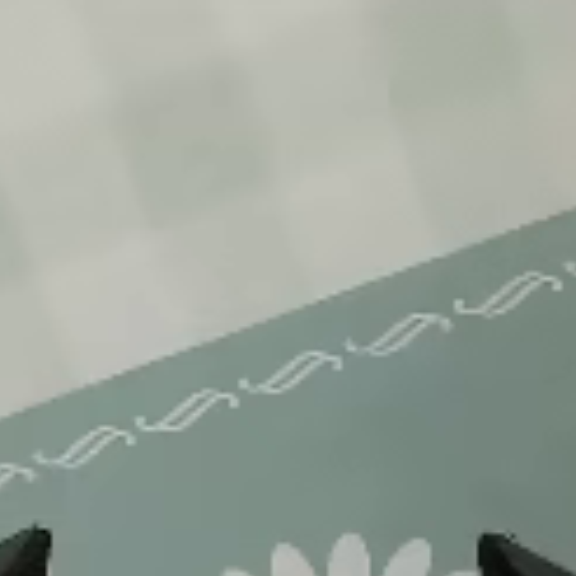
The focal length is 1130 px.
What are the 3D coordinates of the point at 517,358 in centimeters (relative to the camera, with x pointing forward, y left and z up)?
(34.4, -7.0, -2.1)

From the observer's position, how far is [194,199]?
33.9 cm

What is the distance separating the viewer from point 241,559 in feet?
1.17

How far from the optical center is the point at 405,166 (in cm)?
33.6

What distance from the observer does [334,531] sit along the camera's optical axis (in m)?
0.35

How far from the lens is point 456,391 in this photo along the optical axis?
1.136 ft

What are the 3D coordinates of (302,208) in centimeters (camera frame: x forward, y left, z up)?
(33.9, -0.4, 2.4)

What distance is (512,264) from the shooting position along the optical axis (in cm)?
34.0

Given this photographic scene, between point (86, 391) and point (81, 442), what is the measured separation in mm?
17

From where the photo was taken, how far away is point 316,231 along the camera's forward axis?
0.34m

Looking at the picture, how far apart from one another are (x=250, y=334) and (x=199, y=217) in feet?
0.13

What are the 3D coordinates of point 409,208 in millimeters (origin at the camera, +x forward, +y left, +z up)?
(338, -36, 23)

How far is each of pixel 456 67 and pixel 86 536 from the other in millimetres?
184

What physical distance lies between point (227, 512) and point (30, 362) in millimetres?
78

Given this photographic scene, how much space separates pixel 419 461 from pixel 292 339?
0.06 meters

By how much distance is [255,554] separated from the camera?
0.35 meters

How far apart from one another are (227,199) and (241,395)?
0.06 metres

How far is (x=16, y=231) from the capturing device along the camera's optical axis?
34.1cm
